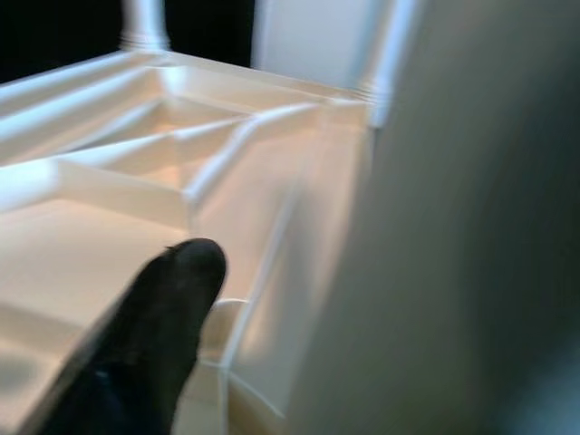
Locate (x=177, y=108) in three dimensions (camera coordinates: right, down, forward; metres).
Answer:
(-0.123, -0.114, 0.395)

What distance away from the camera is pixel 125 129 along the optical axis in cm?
35.1

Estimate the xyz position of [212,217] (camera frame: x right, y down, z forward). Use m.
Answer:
(-0.055, 0.003, 0.256)

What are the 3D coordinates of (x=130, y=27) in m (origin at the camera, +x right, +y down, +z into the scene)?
(-0.210, -0.244, 0.478)

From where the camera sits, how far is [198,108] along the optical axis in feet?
1.303

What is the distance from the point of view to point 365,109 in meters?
0.455

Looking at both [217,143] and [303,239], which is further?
[217,143]

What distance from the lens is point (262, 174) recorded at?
0.326m

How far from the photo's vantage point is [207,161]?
313 mm

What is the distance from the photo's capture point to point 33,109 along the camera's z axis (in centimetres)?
31.4

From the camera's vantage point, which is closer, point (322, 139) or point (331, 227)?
point (331, 227)

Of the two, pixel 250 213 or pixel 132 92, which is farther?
pixel 132 92

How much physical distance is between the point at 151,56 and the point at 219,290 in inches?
17.97

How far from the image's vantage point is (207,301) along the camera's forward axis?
0.292 ft

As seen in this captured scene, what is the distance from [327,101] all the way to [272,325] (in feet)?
1.146

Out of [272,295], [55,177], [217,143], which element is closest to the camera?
[272,295]

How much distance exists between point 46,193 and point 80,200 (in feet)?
0.069

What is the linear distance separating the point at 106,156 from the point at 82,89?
0.152 metres

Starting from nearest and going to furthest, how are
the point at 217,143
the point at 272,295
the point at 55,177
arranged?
1. the point at 272,295
2. the point at 55,177
3. the point at 217,143

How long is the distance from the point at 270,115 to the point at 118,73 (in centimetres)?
19.1

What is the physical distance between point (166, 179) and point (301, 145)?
16.1 centimetres

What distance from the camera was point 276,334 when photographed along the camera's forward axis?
16.6 centimetres

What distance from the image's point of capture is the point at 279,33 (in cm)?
58.6
